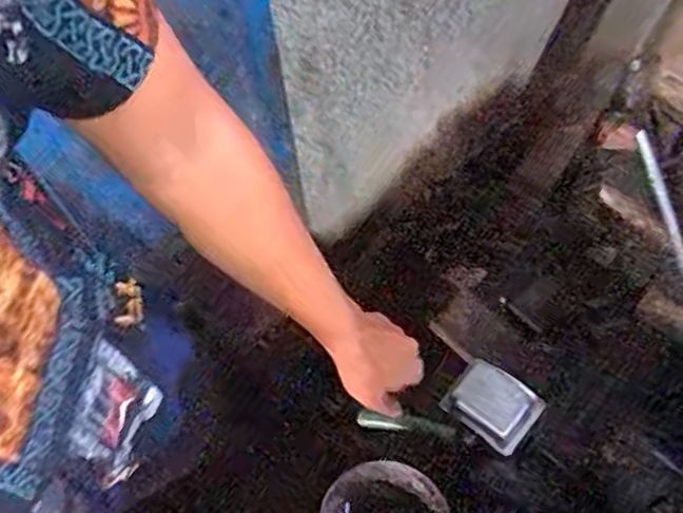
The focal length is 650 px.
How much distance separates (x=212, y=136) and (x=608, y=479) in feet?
1.61

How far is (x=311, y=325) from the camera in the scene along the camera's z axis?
1.729 feet

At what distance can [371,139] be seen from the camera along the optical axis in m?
1.20

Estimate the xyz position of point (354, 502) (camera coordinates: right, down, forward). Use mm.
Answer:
(12, 232, 617)

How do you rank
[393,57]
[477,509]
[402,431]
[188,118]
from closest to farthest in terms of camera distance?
1. [188,118]
2. [477,509]
3. [402,431]
4. [393,57]

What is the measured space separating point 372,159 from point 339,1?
1.248 ft

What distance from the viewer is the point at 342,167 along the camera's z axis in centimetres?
119.5

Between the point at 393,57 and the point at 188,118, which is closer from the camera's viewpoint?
the point at 188,118

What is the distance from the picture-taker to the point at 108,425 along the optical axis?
1.509 ft

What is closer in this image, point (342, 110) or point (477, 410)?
point (477, 410)

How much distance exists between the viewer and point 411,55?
112.1 cm

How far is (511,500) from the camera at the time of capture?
0.62m

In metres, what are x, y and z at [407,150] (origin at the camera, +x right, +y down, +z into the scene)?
(0.137, -0.221, 1.360)

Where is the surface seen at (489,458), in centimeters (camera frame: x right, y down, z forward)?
(14.8, 20.2, 65.3)

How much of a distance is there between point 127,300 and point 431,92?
87.7cm

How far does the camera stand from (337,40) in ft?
3.19

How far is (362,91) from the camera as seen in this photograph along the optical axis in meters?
1.10

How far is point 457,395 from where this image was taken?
68.0cm

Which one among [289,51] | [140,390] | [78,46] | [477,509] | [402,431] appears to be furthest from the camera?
[289,51]

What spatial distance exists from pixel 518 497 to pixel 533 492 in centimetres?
1.6

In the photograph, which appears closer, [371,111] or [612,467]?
[612,467]

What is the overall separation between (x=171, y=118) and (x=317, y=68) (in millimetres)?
656

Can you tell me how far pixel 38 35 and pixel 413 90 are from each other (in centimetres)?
96.9
